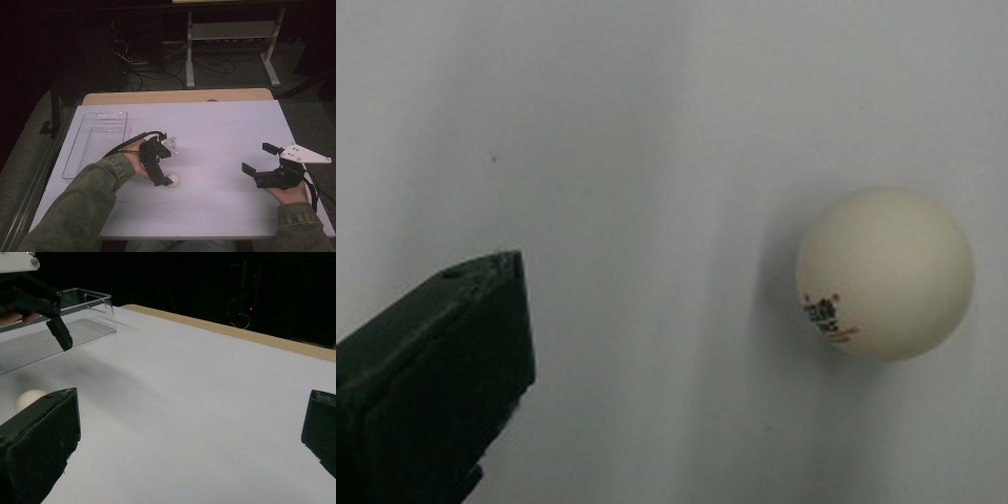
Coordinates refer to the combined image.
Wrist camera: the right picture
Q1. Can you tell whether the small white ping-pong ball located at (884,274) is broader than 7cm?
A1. nope

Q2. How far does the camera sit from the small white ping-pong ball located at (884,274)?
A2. Depth: 12cm.

